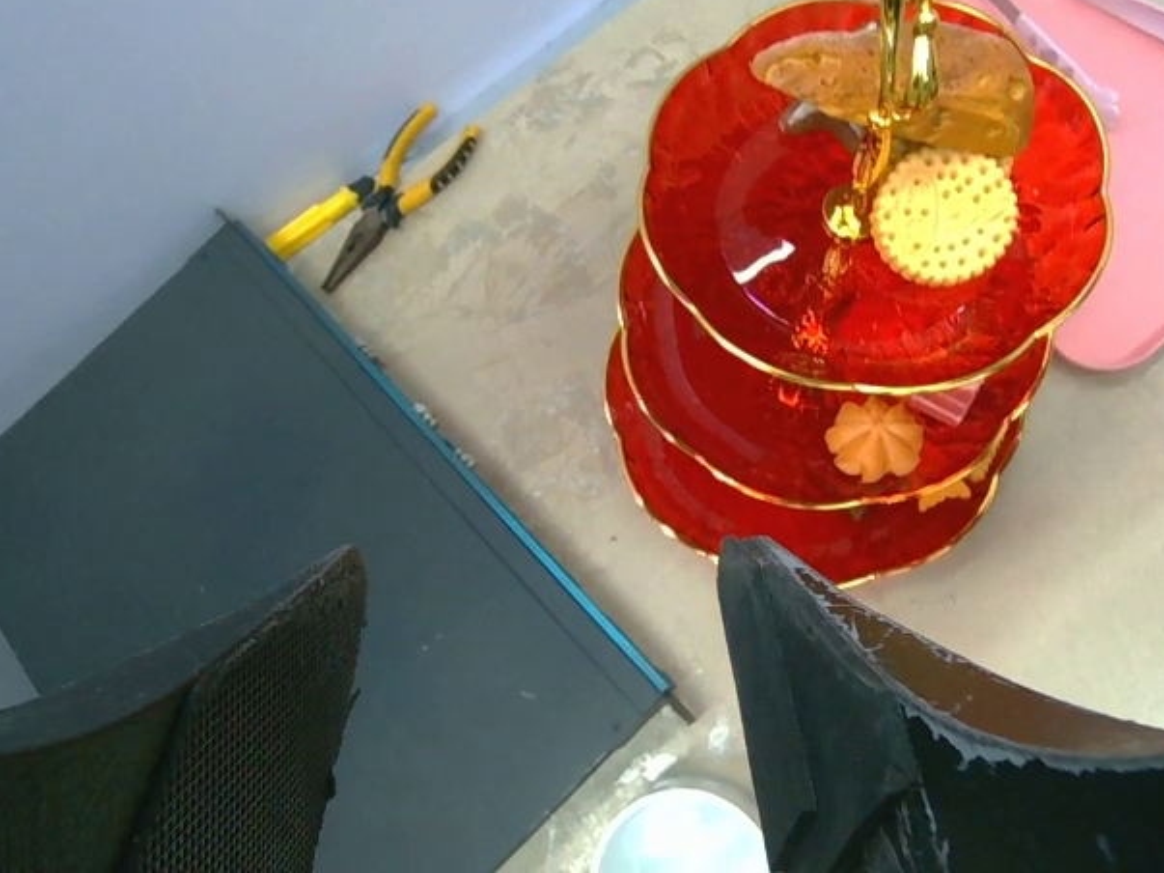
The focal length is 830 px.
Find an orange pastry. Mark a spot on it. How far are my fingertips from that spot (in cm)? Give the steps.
Where the fingertips would meet: at (555, 558), depth ~ 14.8 cm
Orange pastry: at (873, 437), depth ~ 37.1 cm
Ahead = object depth - fingertip depth = 37.1 - 14.8 = 22.3 cm
Right of the fingertips ~ 13.1 cm
Down from the fingertips ~ -1.6 cm
Total distance = sqrt(ahead**2 + right**2 + down**2) = sqrt(22.3**2 + 13.1**2 + (-1.6)**2) = 25.9 cm
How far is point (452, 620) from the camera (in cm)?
47.3
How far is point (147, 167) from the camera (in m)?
0.536
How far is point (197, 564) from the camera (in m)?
0.512
